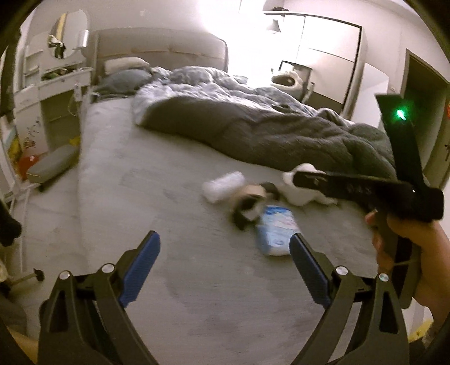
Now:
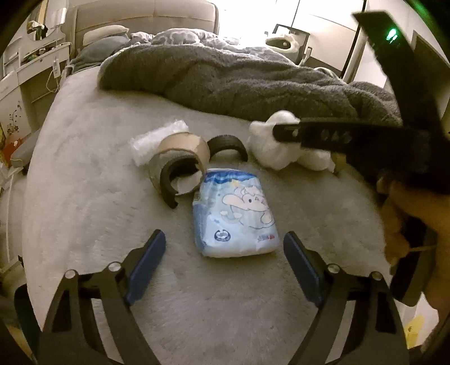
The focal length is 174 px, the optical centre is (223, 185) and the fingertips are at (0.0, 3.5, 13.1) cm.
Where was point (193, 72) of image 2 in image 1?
[233, 128]
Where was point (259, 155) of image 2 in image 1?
[288, 196]
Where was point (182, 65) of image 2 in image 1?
[224, 121]
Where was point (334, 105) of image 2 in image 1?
[336, 154]
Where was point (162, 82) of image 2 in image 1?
[207, 134]
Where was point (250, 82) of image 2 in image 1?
[276, 139]
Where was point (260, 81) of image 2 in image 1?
[283, 136]
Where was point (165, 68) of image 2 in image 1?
[211, 122]
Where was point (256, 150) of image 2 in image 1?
[286, 193]
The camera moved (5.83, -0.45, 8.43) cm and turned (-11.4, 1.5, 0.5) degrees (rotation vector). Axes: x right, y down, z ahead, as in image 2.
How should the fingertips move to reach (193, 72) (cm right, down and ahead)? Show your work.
Match in image 1: (233, 128)
Lens distortion: too large to triangulate
Estimated depth ≈ 22.6 cm
Right of the camera ≈ -4.8 cm
Down from the camera ≈ -17.7 cm
Offset = (right, down, depth) − fingertips = (-4.8, -17.7, 22.6) − (0.0, 3.5, 13.1) = (-4.8, -21.2, 9.5) cm
Would the fingertips close on that exact spot? no
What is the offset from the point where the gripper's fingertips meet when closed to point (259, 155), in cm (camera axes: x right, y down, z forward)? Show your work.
Match in image 1: (288, 196)
Lens distortion: too large to triangulate
Estimated depth ≈ 17.5 cm
Right of the camera ≈ 3.7 cm
Down from the camera ≈ -3.2 cm
Offset = (right, down, depth) − fingertips = (3.7, -3.2, 17.5) − (0.0, 3.5, 13.1) = (3.7, -6.7, 4.4) cm
Would the fingertips close on that exact spot? no
